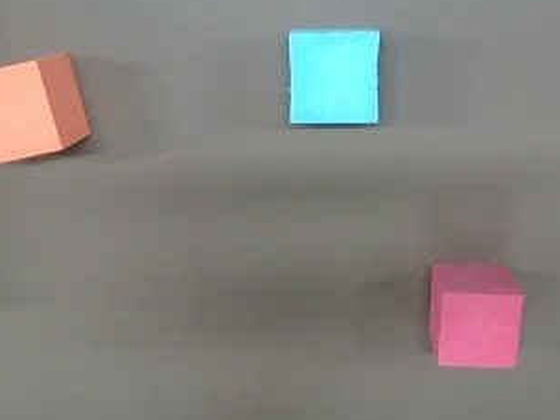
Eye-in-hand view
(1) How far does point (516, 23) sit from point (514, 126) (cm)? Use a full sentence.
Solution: Point (514, 126) and point (516, 23) sit about 7.5cm from each other.
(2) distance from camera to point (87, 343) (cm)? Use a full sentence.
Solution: Point (87, 343) sits 60.1cm from the camera.
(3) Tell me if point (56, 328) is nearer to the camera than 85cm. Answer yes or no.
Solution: Yes
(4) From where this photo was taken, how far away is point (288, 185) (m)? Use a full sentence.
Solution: In camera coordinates, point (288, 185) has a depth of 0.551m.
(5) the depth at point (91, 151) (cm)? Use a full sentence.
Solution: The z-distance from the camera to point (91, 151) is 55.5cm.
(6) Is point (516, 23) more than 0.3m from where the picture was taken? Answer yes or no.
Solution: Yes
